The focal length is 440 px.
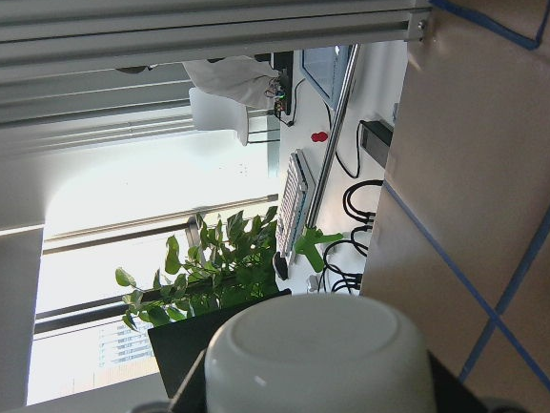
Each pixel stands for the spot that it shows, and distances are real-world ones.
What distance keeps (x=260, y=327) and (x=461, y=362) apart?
47.4 cm

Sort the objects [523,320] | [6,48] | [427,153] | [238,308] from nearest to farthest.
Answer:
[6,48] < [523,320] < [427,153] < [238,308]

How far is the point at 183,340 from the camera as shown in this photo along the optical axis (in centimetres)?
96.1

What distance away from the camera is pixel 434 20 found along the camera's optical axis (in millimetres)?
446

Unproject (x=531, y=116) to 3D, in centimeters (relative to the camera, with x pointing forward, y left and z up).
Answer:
(36.1, -21.1, 7.4)

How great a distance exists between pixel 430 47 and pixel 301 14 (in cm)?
15.1

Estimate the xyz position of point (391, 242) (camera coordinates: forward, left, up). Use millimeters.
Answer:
(629, -166, -52)

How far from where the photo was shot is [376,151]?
724 mm

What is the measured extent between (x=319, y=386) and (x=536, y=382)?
40.5cm

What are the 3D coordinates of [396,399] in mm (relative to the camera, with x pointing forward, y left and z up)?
(105, -29, -46)

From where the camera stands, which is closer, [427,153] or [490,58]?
[490,58]

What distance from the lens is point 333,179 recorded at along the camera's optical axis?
99.4 cm

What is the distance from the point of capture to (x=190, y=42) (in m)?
0.393

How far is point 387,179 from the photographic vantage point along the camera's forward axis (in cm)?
60.7

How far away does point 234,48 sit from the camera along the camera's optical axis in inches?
15.98

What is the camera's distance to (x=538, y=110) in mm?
352

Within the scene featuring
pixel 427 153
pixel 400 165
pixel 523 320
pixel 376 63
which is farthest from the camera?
pixel 376 63

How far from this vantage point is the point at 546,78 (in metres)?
0.340

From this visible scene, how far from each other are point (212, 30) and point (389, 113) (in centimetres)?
40.1

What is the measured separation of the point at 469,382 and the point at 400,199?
233 mm

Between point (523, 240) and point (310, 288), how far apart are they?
912 millimetres

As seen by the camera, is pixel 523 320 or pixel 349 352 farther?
pixel 523 320

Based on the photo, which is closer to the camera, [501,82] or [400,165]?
[501,82]
